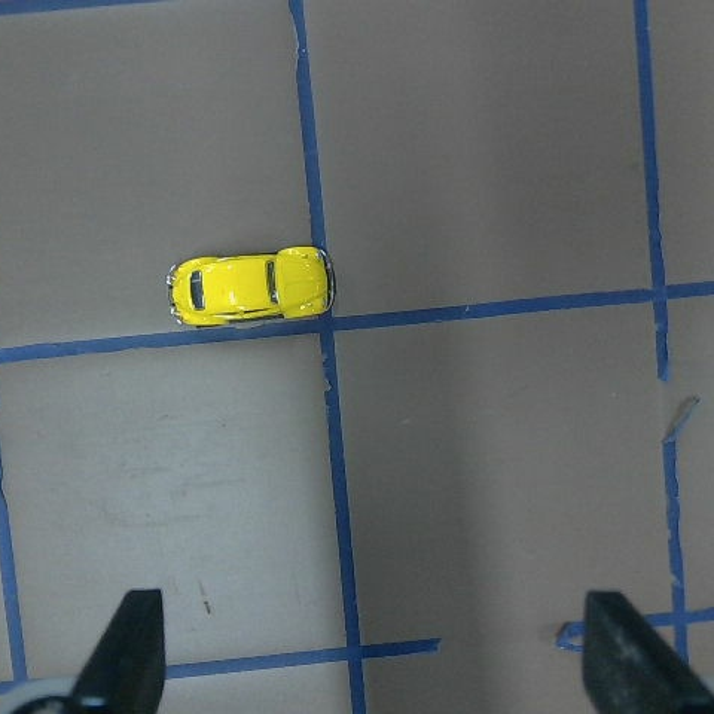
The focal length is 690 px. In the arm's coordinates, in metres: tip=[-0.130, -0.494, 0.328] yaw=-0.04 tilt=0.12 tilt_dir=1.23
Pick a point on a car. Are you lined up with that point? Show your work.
Car: pixel (286, 283)
Spot straight below the gripper: (320, 441)
Gap right in the image ≈ -0.021 m
Gap up in the image ≈ 0.110 m
Image right, in the arm's axes = (cos(yaw), sin(yaw)) = (cos(-0.04), sin(-0.04)) = (0.999, -0.040)
Image up, in the arm's axes = (-sin(yaw), cos(yaw)) = (0.040, 0.999)
Move = gap right × image right + gap up × image up = -0.021 × (0.999, -0.040) + 0.110 × (0.040, 0.999) = (-0.017, 0.111) m
Goal = tip + move = (-0.130, -0.494) + (-0.017, 0.111) = (-0.147, -0.383) m
Distance to move = √((-0.017)² + 0.111²) = 0.112 m
Lined up (within 0.02 m)? 0.112 ≥ 0.02, so no
